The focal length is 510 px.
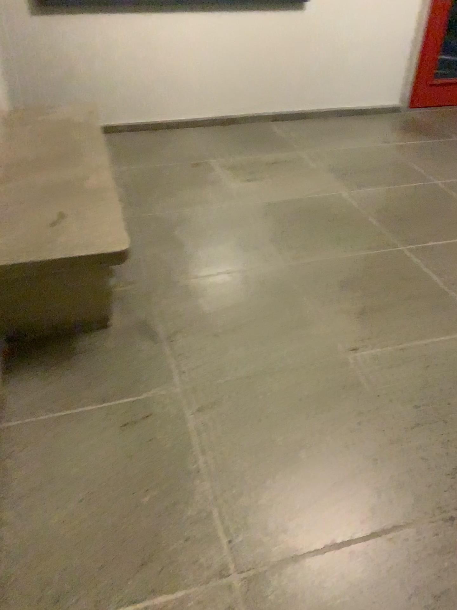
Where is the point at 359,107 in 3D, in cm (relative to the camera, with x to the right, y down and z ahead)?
(116, -168, 447)

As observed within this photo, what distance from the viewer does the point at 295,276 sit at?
97.0 inches

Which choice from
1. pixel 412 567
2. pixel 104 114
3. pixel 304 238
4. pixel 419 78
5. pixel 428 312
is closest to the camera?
pixel 412 567

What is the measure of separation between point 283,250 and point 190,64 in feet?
6.66

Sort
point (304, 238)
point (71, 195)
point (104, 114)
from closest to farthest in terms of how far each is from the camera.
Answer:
point (71, 195) < point (304, 238) < point (104, 114)

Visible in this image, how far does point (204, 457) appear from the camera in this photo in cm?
163

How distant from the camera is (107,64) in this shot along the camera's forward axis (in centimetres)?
369

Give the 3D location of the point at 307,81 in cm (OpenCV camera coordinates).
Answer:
(66, -180, 420)

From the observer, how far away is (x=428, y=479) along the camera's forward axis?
1584mm

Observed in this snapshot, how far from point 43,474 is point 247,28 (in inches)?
138

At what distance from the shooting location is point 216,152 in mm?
3711

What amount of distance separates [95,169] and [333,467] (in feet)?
5.30

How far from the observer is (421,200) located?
10.5ft

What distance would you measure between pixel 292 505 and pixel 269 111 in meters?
3.51

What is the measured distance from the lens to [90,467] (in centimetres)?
160

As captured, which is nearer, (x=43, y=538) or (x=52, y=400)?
(x=43, y=538)

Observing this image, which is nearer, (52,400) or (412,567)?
(412,567)

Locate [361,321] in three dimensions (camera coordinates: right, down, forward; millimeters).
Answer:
(581, 100, 2197)

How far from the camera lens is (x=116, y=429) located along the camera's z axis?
1.72 meters

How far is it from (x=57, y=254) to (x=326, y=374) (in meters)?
1.08

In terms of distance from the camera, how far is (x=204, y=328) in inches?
84.2

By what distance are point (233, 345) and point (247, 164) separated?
188 centimetres
